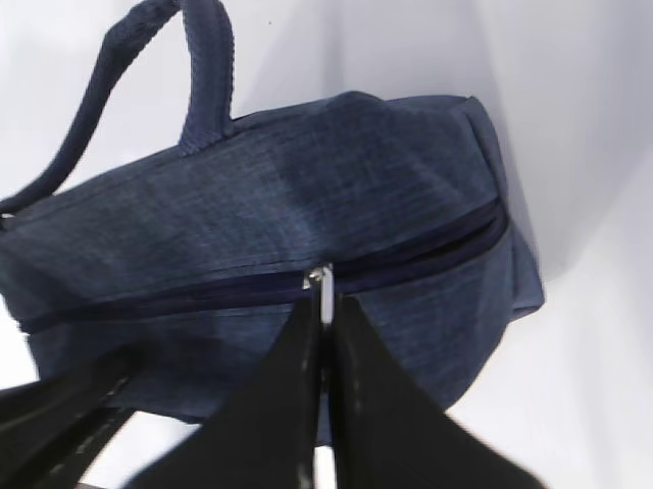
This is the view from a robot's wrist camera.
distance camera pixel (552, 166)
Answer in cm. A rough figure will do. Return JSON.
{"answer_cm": 28}
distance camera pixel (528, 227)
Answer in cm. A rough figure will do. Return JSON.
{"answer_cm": 29}
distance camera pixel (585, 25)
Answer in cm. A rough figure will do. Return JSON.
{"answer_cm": 26}
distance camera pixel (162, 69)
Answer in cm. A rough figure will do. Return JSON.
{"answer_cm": 38}
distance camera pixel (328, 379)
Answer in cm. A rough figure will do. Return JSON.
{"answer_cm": 11}
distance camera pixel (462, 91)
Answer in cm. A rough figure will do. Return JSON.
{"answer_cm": 30}
